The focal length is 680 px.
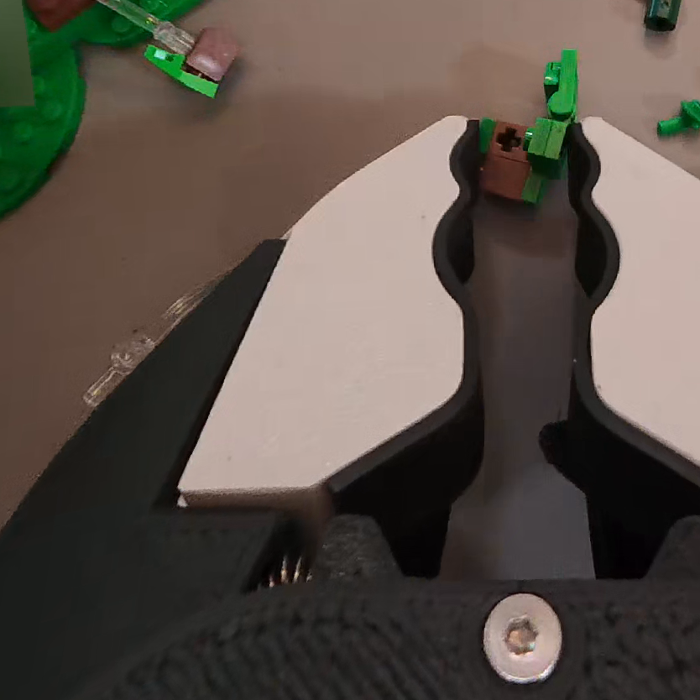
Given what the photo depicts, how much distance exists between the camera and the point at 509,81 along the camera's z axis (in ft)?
0.470

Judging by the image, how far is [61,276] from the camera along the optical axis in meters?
0.174

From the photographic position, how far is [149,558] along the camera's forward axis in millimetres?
72

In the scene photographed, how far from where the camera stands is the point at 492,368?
14.7 cm

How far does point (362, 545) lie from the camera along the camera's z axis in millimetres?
67

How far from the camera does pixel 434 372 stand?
0.259 feet
